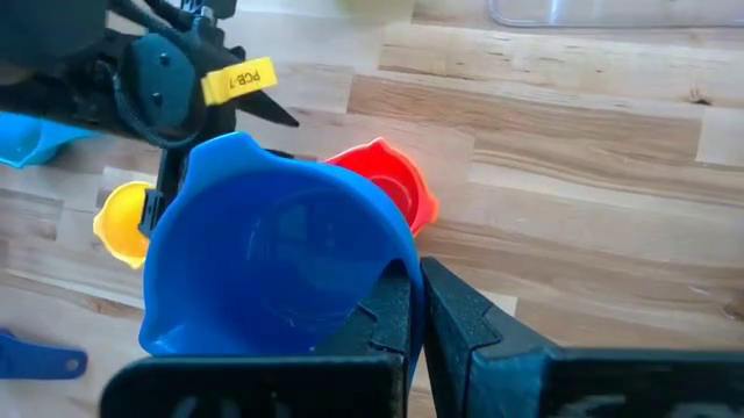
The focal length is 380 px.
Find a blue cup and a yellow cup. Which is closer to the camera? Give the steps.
Blue cup: at (280, 233), depth ≈ 13.0 cm
Yellow cup: at (117, 218), depth ≈ 34.6 cm
Comparison: 13.0 < 34.6
Answer: blue cup
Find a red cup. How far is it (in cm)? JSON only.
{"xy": [422, 208], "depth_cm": 29.3}
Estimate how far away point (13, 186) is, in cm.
41.1
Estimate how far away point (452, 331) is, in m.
0.069
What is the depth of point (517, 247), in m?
0.312
